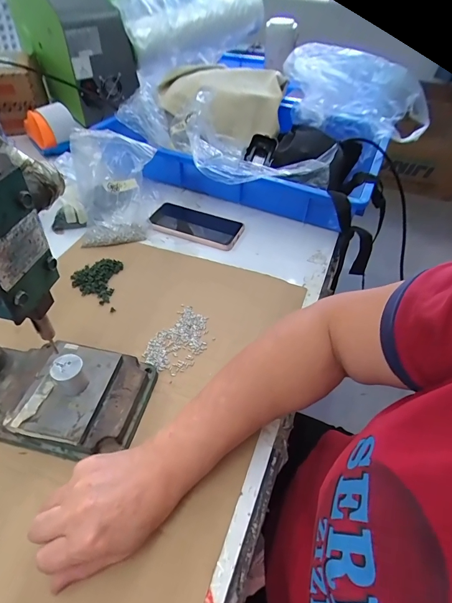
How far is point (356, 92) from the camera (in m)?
0.690
